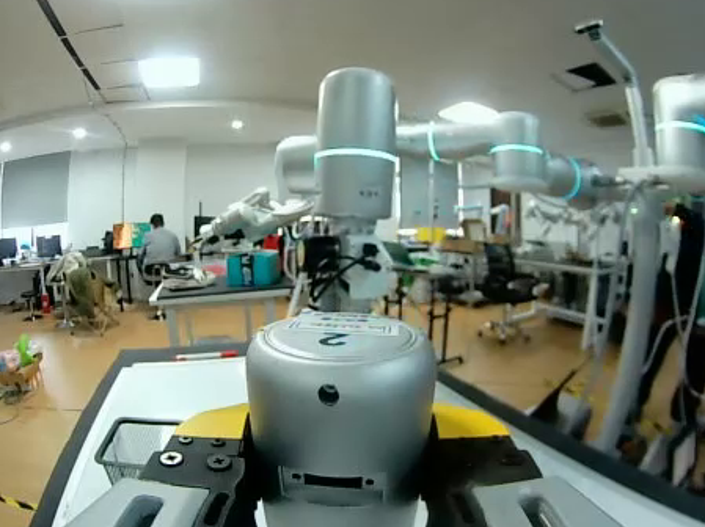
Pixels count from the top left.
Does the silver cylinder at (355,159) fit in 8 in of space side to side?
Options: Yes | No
Yes
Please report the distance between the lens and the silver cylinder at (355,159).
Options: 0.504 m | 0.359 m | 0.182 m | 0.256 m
0.359 m
